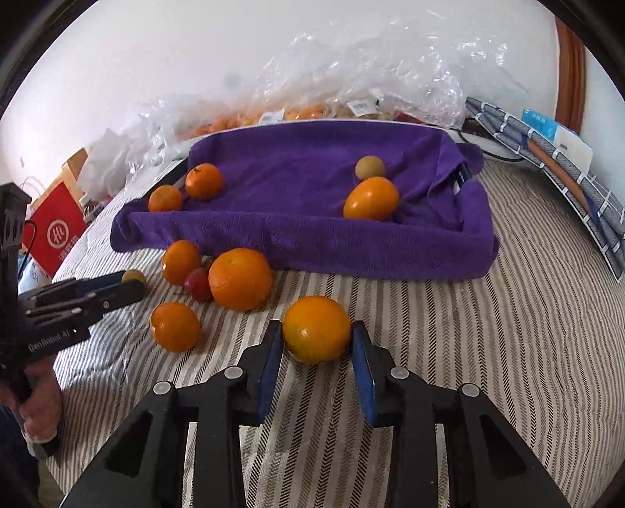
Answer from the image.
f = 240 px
Question: Would the point at (422, 167) be more than 4 inches from the camera in this shot?
Answer: yes

Question: Checking: how far is the point at (175, 227) from my camera right now (inches)?
Answer: ~6.9 inches

Question: The point at (320, 276) is how far from the camera (inches)?
Answer: ~6.2 inches

Question: Guess how far the point at (224, 242) is from the lens. Report lengths in inches.
Answer: ~6.5 inches

Question: Find the distance between the point at (276, 234) and the camera. Report lengths in inches.
Answer: ~5.8 inches

Question: what is distance of the point at (499, 197) to the camera
Report lengths in inches.
Answer: ~7.7 inches

Question: camera to the point at (373, 415) distance pls
Report lengths in inches.
Answer: ~2.5 inches

